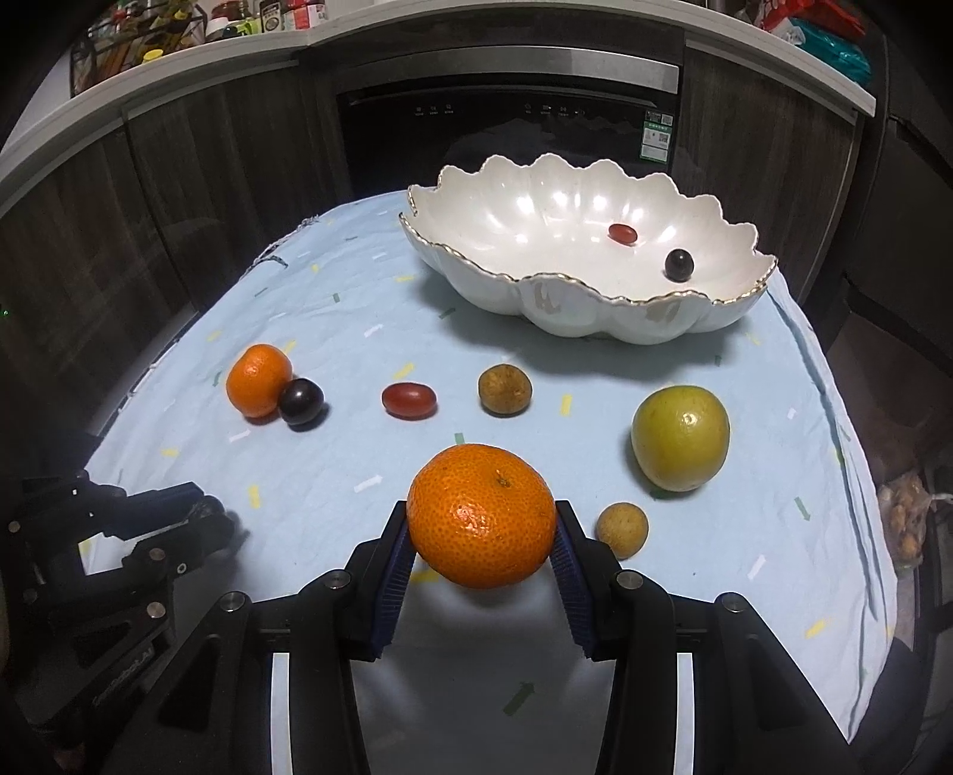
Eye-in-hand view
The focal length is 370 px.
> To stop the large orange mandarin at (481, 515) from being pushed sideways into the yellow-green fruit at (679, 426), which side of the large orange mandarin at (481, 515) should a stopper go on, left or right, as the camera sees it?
Right.
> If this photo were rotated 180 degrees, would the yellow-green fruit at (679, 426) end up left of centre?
Yes.
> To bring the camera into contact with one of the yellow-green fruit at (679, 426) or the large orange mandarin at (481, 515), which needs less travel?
The large orange mandarin.
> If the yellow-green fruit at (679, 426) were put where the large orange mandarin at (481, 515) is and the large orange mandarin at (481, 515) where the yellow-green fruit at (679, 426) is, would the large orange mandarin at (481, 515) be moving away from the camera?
Yes.
